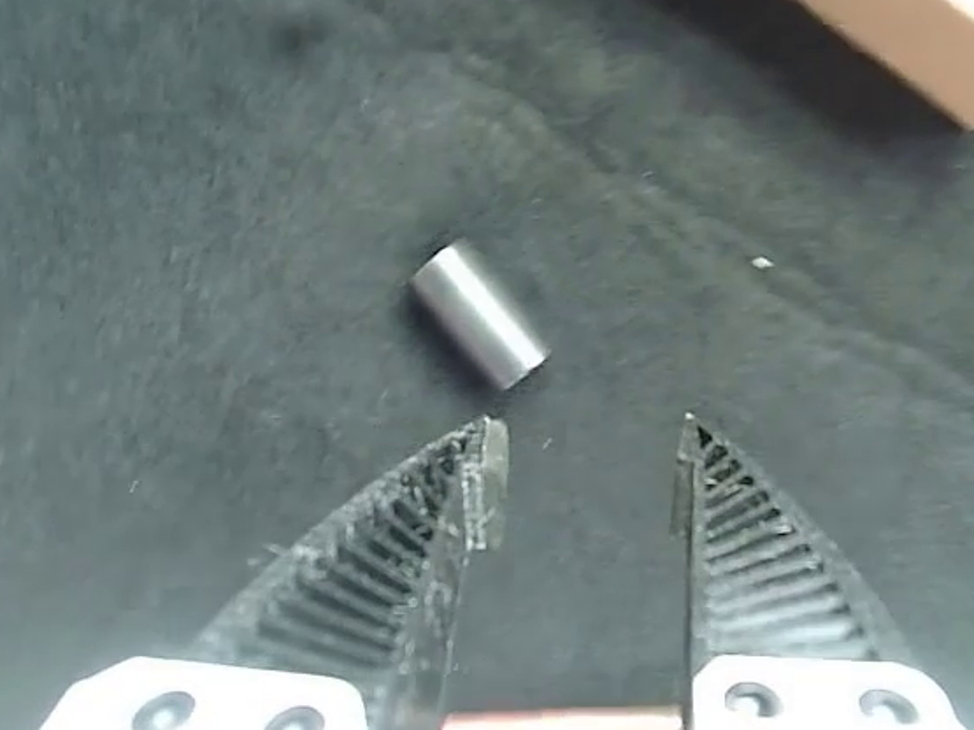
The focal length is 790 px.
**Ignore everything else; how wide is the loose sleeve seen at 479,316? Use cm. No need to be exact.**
2cm.

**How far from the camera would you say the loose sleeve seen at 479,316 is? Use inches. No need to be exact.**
8in.

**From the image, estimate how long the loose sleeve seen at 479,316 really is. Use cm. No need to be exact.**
4cm.

